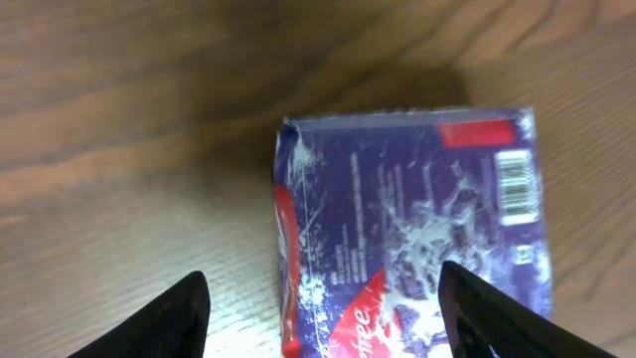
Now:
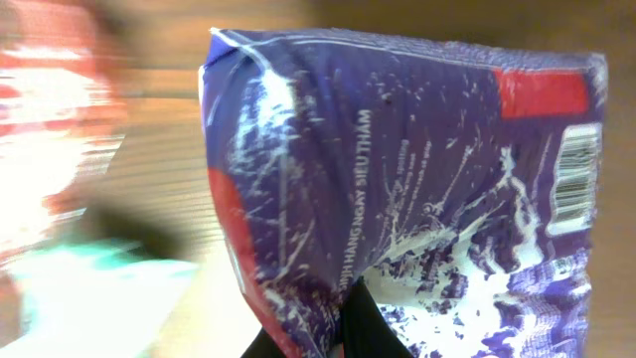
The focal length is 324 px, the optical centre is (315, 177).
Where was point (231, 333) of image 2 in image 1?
out of view
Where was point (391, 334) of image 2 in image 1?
on the gripper
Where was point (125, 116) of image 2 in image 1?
out of view
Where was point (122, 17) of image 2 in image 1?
out of view
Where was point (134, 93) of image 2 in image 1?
out of view
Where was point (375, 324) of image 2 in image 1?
on the gripper
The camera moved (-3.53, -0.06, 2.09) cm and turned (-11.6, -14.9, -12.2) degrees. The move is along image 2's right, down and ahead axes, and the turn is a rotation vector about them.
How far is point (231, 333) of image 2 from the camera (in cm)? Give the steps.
Match in image 1: out of view, so can't triangulate
Depth ~ 18.1 cm
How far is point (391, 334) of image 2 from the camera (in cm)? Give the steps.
Match in image 1: it moves with the camera, so can't triangulate
Depth ~ 5.8 cm
